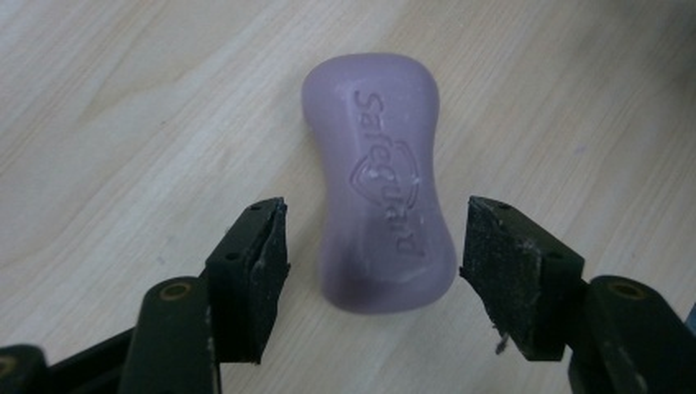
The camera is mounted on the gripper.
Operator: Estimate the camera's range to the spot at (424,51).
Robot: The spot at (424,51) has a depth from the camera of 16 centimetres.
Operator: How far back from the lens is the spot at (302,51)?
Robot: The range from the camera to the spot at (302,51) is 15 centimetres.
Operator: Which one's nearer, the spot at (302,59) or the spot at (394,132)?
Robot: Looking at the spot at (302,59) and the spot at (394,132), what sits nearer the lens is the spot at (394,132).
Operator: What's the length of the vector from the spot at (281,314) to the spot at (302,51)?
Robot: From the spot at (281,314) to the spot at (302,51) it is 11 centimetres.
